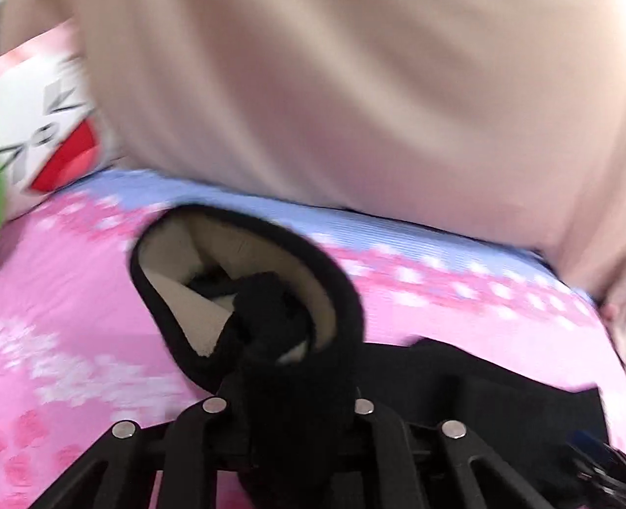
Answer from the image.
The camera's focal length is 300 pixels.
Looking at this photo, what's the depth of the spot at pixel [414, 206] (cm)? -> Roughly 53 cm from the viewpoint.
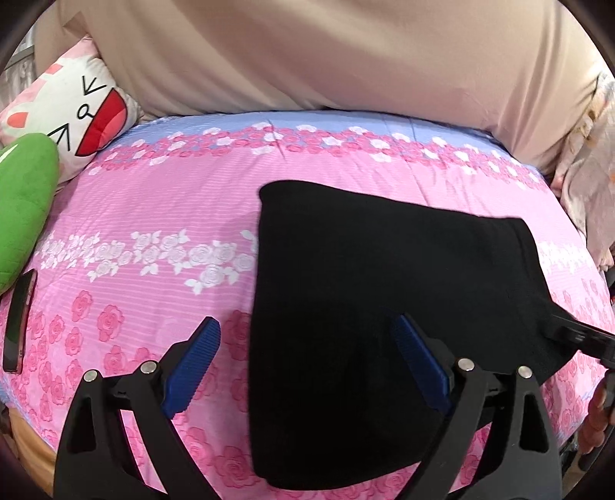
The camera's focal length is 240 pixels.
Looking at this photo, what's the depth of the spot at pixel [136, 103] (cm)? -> Roughly 44 cm from the viewpoint.
